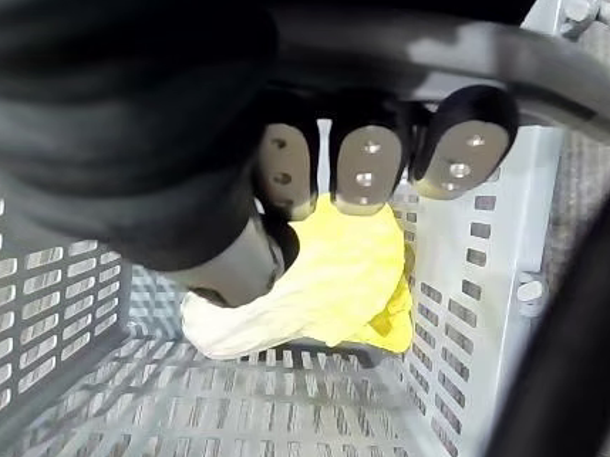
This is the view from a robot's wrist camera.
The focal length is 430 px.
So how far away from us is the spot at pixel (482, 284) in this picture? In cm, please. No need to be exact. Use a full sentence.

The distance between the lens and the spot at pixel (482, 284) is 23 cm.

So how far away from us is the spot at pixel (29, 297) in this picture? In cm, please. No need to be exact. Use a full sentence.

The distance between the lens and the spot at pixel (29, 297) is 26 cm.

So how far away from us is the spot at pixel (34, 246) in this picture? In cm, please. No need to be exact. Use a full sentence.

The distance between the lens and the spot at pixel (34, 246) is 26 cm.

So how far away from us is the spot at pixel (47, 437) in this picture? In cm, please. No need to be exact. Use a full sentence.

The distance between the lens and the spot at pixel (47, 437) is 24 cm.

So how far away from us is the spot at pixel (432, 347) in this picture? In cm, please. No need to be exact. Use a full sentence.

The distance between the lens and the spot at pixel (432, 347) is 28 cm.

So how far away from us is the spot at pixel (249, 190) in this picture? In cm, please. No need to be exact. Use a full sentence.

The distance between the lens and the spot at pixel (249, 190) is 8 cm.

